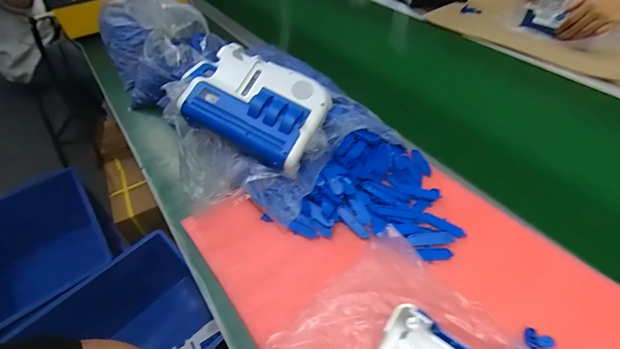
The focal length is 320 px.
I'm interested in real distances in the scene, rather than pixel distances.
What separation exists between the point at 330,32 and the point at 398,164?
3.511ft

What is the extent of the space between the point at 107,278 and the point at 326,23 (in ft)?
4.083

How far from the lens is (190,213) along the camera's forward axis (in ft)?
1.481

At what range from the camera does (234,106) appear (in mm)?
428

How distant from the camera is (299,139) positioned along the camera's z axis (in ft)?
1.380

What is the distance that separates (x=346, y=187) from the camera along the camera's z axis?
440 mm

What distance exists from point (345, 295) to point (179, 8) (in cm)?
60.0

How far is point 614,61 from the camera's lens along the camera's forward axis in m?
0.717

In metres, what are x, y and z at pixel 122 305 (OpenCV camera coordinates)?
(-0.639, 0.445, 1.093)

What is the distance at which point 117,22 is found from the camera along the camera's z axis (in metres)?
0.660

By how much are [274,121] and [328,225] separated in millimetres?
155

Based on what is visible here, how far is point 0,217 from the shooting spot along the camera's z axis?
113.5cm

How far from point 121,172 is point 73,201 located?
197mm

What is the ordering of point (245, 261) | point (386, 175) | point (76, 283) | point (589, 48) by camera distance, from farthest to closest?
point (76, 283) > point (589, 48) > point (386, 175) > point (245, 261)

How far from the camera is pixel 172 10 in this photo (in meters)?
0.606

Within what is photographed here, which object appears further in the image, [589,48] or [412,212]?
[589,48]

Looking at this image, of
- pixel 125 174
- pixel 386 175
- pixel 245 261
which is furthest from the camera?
pixel 125 174

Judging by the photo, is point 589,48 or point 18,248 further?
point 18,248

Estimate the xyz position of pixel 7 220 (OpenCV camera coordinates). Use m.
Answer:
(-1.088, 0.166, 1.156)

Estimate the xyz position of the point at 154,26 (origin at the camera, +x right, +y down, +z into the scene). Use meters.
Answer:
(-0.288, -0.275, 0.595)

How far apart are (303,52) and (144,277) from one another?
1118mm

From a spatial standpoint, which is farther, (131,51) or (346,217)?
(131,51)

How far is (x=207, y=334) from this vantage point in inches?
39.62
